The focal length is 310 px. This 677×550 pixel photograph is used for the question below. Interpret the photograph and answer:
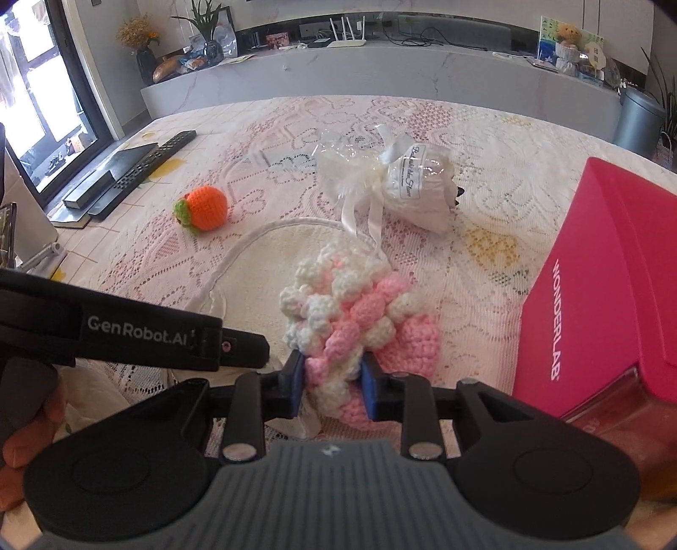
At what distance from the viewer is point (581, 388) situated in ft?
0.259

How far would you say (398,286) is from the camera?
5.85 inches

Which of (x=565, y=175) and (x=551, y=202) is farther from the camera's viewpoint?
(x=565, y=175)

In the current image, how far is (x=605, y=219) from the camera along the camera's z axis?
0.276ft

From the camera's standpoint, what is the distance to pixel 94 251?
0.301m

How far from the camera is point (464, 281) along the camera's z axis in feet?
0.697

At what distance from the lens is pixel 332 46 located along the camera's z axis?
4.241ft

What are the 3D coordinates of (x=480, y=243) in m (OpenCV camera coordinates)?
(0.114, -0.033, 0.232)

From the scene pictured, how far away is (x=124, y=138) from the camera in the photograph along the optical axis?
1.863m

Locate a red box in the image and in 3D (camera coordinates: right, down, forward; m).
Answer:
[601, 288], at (0.092, 0.001, 0.082)

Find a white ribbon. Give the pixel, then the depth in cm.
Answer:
(376, 218), 22.2 cm

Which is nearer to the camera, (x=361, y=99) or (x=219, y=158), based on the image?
(x=219, y=158)

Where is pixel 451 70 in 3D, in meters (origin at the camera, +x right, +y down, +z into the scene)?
(0.554, -1.033, 1.194)

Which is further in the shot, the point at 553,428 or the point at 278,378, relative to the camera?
the point at 278,378

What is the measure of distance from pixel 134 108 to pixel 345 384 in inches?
110.43

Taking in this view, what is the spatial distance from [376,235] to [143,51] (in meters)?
2.561

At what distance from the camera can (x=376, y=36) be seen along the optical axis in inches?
52.51

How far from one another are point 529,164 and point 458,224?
15.8cm

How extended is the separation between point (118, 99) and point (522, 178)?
2.710 meters
